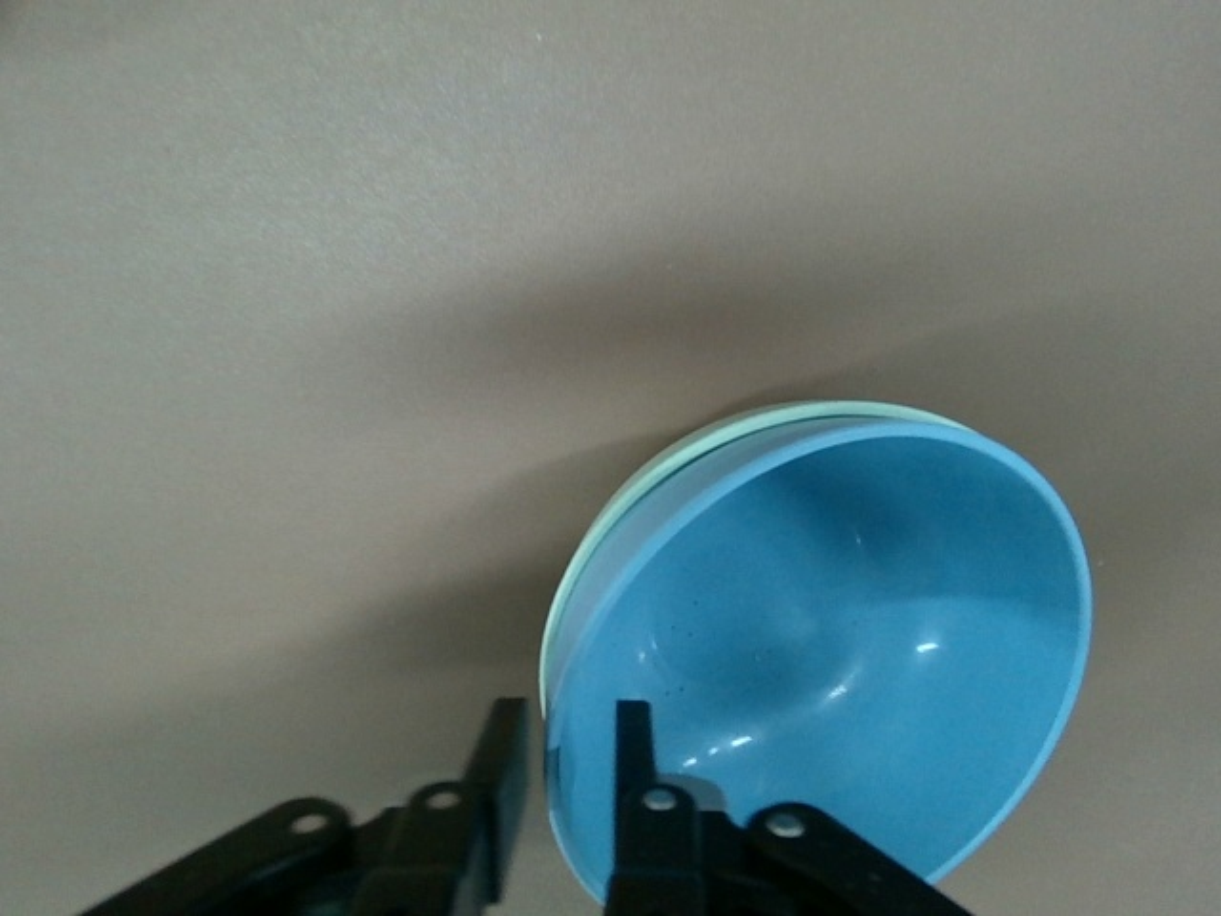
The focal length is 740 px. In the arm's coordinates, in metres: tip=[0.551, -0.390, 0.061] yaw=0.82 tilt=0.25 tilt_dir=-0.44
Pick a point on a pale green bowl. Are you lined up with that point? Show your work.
Pale green bowl: at (630, 499)
Spot straight below the gripper: (570, 745)
Error right in the image ≈ 0.018 m
Error up in the image ≈ 0.045 m
Image right, in the arm's axes = (cos(yaw), sin(yaw)) = (cos(0.82), sin(0.82)) = (0.682, 0.731)
Image up, in the arm's axes = (-sin(yaw), cos(yaw)) = (-0.731, 0.682)
Move = error right × image right + error up × image up = 0.018 × (0.682, 0.731) + 0.045 × (-0.731, 0.682) = (-0.021, 0.044) m
Target = tip + move = (0.551, -0.390) + (-0.021, 0.044) = (0.530, -0.346) m
Length of the move = √((-0.021)² + 0.044²) = 0.049 m
Lined up (within 0.02 m)? 0.049 ≥ 0.02, so no
